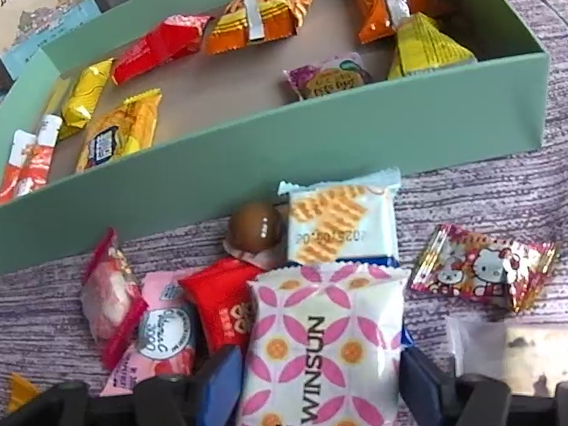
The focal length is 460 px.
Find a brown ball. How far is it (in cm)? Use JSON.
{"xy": [256, 225], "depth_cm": 20.2}
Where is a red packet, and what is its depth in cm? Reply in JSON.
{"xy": [224, 311], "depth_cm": 18.1}
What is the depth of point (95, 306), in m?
0.21
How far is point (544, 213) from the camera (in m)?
0.19
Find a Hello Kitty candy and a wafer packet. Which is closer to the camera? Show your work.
Hello Kitty candy: at (482, 268), depth ≈ 16.9 cm
Wafer packet: at (341, 225), depth ≈ 19.3 cm
Comparison: 16.9 < 19.3
Closer to the camera: Hello Kitty candy
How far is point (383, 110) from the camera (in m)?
0.18
